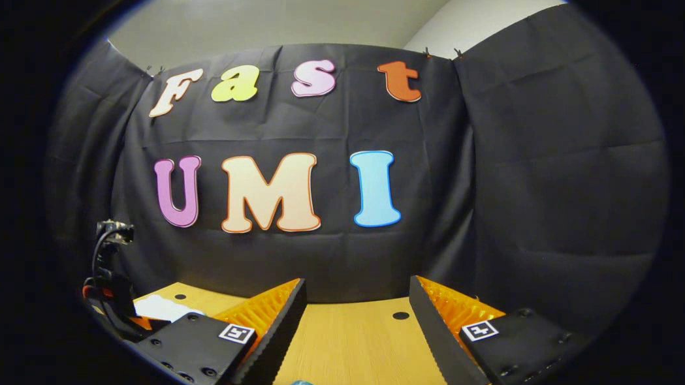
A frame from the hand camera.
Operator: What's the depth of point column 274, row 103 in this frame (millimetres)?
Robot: 639
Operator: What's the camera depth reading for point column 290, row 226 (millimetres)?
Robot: 617
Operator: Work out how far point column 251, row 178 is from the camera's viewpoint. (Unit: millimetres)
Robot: 614
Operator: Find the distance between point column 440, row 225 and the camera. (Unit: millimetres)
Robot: 658
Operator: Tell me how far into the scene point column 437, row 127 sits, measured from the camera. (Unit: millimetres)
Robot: 680
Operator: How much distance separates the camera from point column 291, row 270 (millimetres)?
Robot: 617
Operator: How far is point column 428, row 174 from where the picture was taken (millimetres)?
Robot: 668
